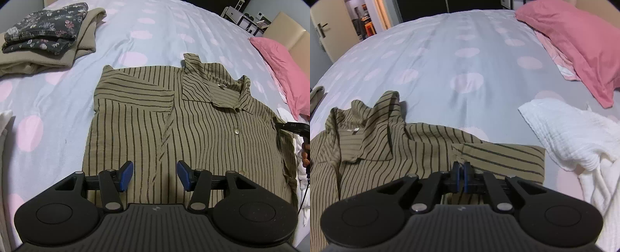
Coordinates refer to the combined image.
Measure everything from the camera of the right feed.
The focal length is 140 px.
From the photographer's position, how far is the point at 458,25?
0.623 meters

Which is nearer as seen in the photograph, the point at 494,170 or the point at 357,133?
the point at 494,170

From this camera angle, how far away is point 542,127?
0.199 meters

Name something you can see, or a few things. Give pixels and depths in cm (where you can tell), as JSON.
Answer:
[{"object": "shirt", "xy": [387, 155], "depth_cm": 20.5}, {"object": "pink pillow", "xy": [581, 44]}, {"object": "bedcover", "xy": [465, 58], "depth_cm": 37.4}, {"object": "white garment", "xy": [571, 135], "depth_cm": 16.0}]

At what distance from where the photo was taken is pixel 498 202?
0.196 ft

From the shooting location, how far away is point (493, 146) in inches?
7.23

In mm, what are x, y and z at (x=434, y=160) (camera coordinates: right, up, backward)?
(-42, -47, -192)

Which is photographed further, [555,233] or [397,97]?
[397,97]

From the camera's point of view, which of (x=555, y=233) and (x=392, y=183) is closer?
(x=555, y=233)

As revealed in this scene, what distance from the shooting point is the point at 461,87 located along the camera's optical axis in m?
0.296

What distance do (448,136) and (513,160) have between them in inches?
3.83

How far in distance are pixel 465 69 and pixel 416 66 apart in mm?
156

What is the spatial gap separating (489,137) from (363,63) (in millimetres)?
672

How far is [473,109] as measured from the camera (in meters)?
0.254

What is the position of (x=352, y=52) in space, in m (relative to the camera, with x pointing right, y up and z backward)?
(-0.881, 0.587, -0.778)

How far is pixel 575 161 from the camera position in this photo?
150mm

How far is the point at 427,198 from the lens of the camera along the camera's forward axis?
63mm

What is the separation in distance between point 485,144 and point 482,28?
597 millimetres
